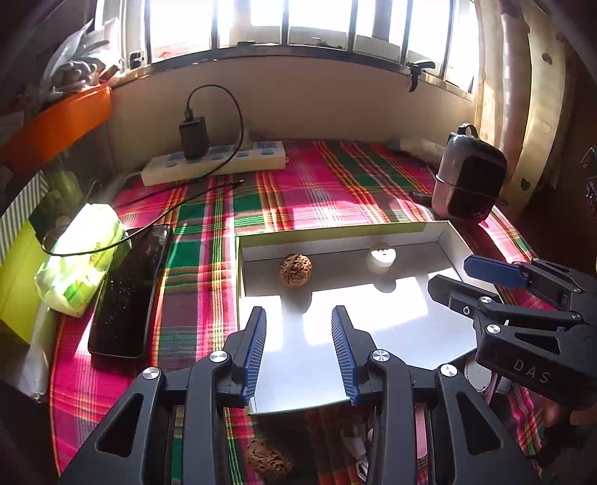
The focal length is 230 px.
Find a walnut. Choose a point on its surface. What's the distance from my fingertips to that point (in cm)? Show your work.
Where the fingertips would meet: at (297, 313), depth: about 13.1 cm
Walnut: at (294, 269), depth: about 19.2 cm
Ahead = object depth - fingertip depth = 19.2 - 13.1 = 6.1 cm
Right of the fingertips: about -0.3 cm
Down from the fingertips: about -2.1 cm
Distance = sqrt(ahead^2 + right^2 + down^2) = sqrt(6.1^2 + (-0.3)^2 + (-2.1)^2) = 6.5 cm
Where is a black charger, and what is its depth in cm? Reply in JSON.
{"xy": [193, 136], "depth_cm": 30.9}
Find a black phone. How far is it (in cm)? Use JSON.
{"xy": [130, 291], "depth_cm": 17.7}
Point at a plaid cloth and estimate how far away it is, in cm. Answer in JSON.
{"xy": [298, 186], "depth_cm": 32.4}
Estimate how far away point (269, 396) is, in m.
0.139
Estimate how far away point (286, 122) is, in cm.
43.5
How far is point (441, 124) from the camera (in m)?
0.468
